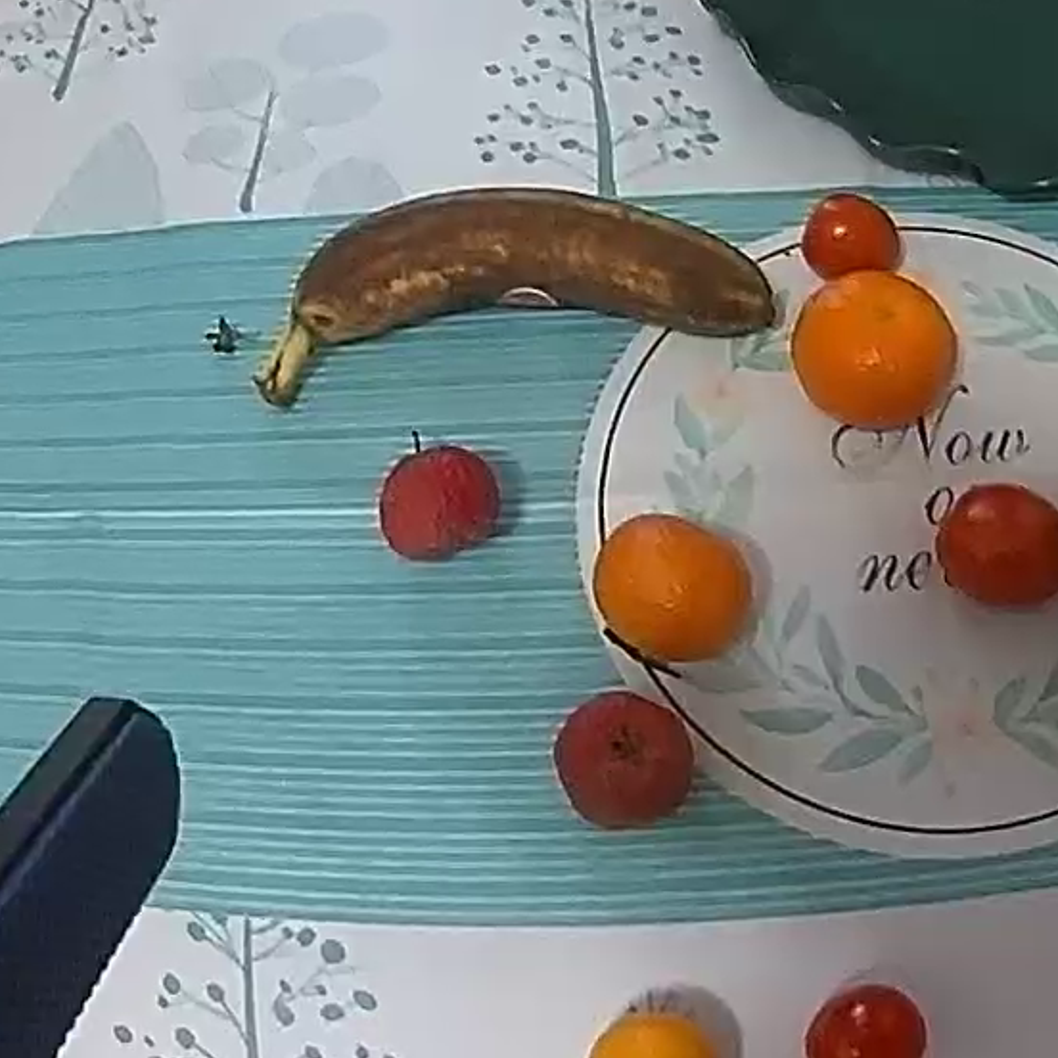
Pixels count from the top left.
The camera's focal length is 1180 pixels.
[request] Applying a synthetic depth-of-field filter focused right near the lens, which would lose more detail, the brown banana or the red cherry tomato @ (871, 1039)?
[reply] the brown banana
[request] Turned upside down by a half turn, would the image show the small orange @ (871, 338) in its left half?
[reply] yes
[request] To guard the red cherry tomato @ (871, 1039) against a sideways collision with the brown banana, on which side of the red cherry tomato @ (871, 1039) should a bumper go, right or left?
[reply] left
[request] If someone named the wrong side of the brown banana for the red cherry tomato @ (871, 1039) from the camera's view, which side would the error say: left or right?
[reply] left
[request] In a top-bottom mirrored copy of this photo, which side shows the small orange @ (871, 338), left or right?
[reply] right
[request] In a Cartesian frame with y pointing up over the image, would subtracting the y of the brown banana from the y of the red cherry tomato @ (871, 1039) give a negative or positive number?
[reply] negative
